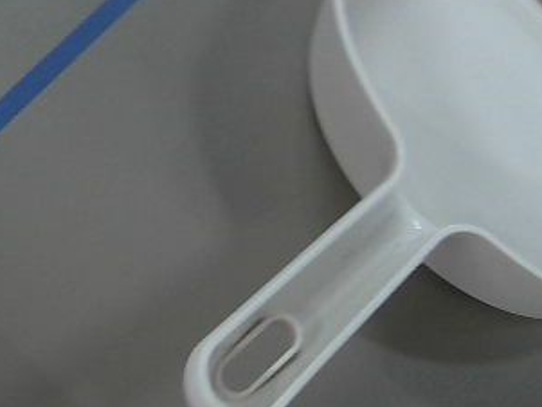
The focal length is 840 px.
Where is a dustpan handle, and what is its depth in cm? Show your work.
Pixel: (321, 296)
Endpoints: (273, 278), (340, 345)
Span in the image = √((340 - 273)² + (345 - 278)²) = 95 px
Real span ≈ 3.3 cm
Depth = focal length × real span / span in the image = 840 × 3.3 / 95 = 29.2 cm
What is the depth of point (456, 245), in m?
0.330
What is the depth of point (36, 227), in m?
0.348
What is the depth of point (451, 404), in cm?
35.9
